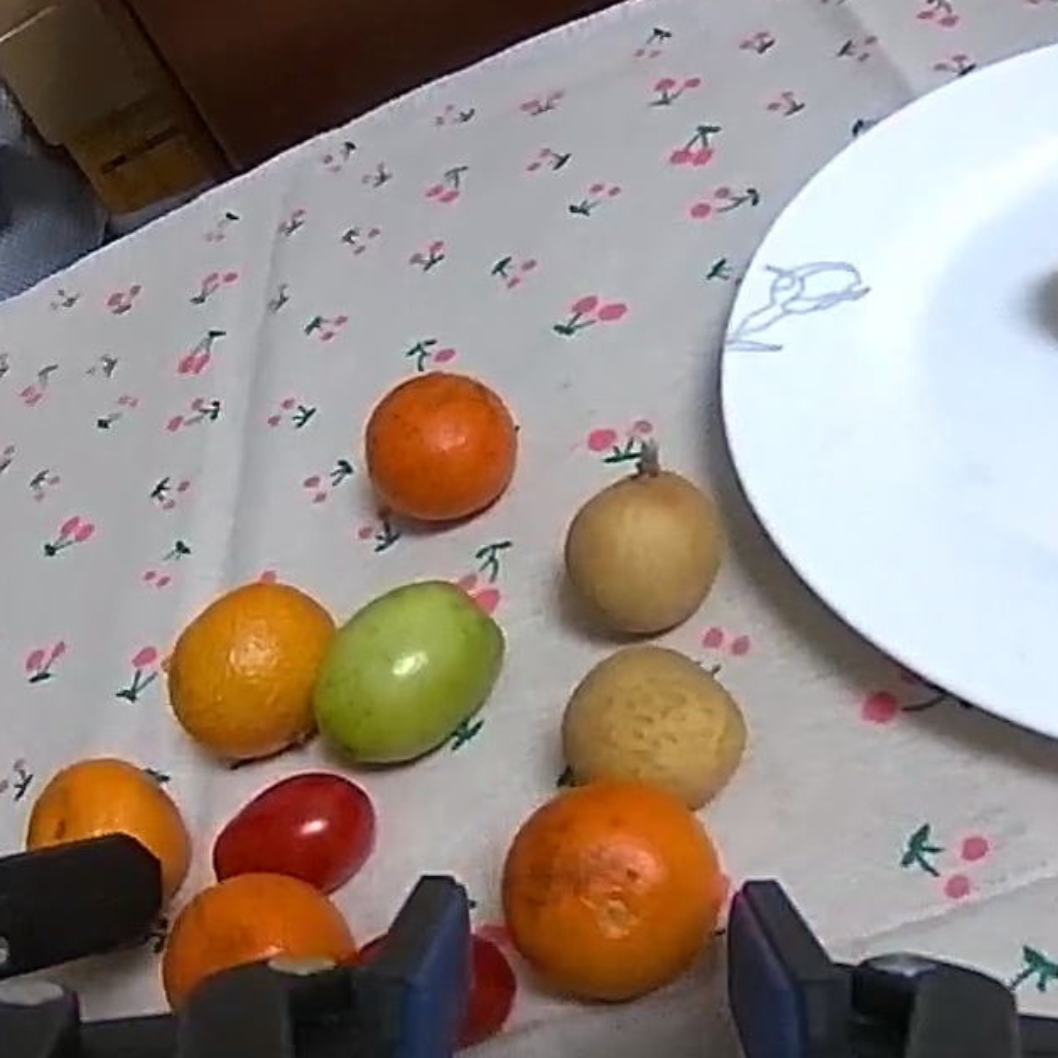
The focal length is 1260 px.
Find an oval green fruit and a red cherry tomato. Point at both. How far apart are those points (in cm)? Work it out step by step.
Oval green fruit: at (407, 670), depth ≈ 22.1 cm
Red cherry tomato: at (297, 831), depth ≈ 21.1 cm
Gap across the image ≈ 3.3 cm
Depth gap = 22.1 - 21.1 = 1.0 cm
Total distance = sqrt(gap across the image^2 + depth gap^2) = sqrt(3.3^2 + 1.0^2) = 3.4 cm
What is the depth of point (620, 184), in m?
0.325
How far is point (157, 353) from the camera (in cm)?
36.6
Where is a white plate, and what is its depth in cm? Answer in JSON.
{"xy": [960, 561], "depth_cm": 20.0}
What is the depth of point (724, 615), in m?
0.225
